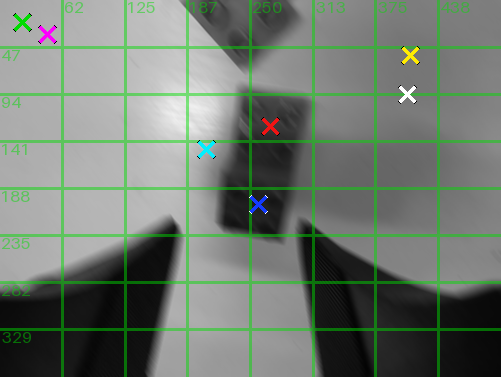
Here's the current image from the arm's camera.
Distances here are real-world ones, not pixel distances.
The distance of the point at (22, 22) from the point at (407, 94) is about 18 centimetres.
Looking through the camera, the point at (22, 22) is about 15 centimetres away.
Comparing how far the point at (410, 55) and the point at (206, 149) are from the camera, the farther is the point at (206, 149).
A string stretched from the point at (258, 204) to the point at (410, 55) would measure 9 centimetres.
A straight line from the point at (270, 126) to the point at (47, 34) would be 12 centimetres long.
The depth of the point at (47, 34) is 15 centimetres.
